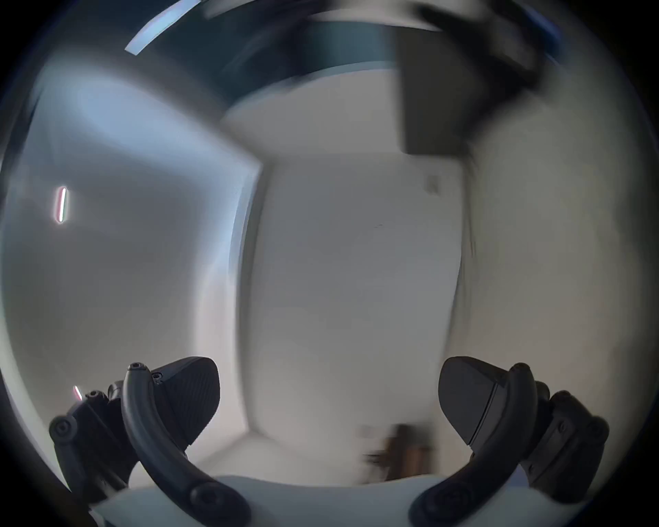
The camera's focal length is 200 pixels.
am i right that the spot at pixel <285, 164> is further from camera than the spot at pixel <351, 124>
True or false?

true

At what distance from the camera does the spot at pixel <457, 293> appear (meters)?

It's 1.15 m away.

How far back from the lens is the spot at pixel <418, 129> (meters)?

About 1.03 m.

In this picture, how far from the camera is the spot at pixel <184, 320> (meters)?

Around 1.52 m.

I'd like the distance from the camera to the spot at pixel <307, 320>. Report lengths in meters.

It's 1.64 m away.

